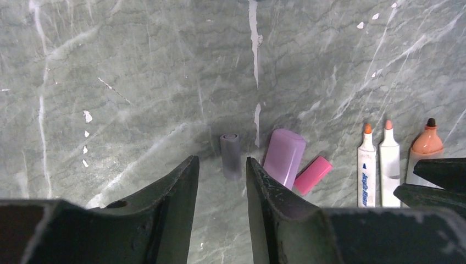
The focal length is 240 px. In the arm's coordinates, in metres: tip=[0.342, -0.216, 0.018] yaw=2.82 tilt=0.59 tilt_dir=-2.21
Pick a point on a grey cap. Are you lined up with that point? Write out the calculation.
Grey cap: at (231, 156)
Where the gripper would land: (220, 155)
Offset right in the picture ≈ 0.008 m
Offset up in the picture ≈ -0.001 m
Picture right, in the arm's axes = (cos(yaw), sin(yaw)) = (cos(2.82), sin(2.82)) = (-0.949, 0.316)
Picture up, in the arm's axes = (-sin(yaw), cos(yaw)) = (-0.316, -0.949)
Move = offset right · picture right + offset up · picture up = 0.008 · (-0.949, 0.316) + (-0.001) · (-0.316, -0.949) = (-0.007, 0.003) m
Target = tip + move = (0.342, -0.216) + (-0.007, 0.003) = (0.335, -0.213) m
Length of the move = √((-0.007)² + 0.003²) = 0.008 m
Lined up (within 0.02 m)? 0.008 < 0.02, so yes
